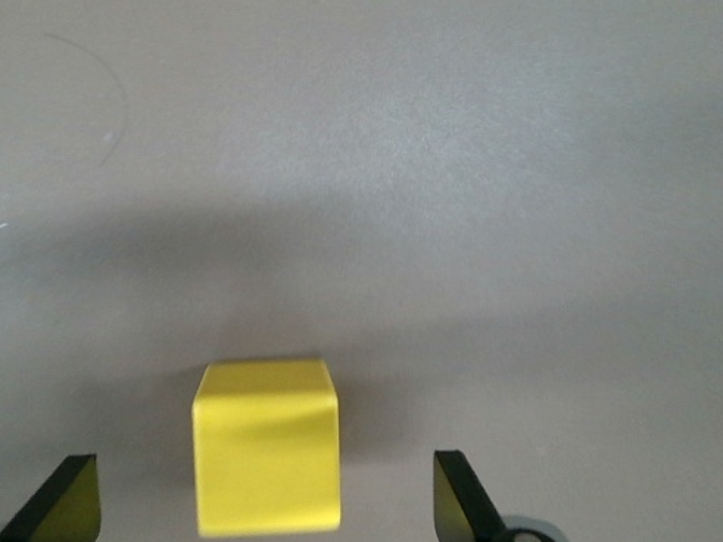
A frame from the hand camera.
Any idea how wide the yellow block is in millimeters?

about 48 mm

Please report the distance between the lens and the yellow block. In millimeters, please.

about 193 mm

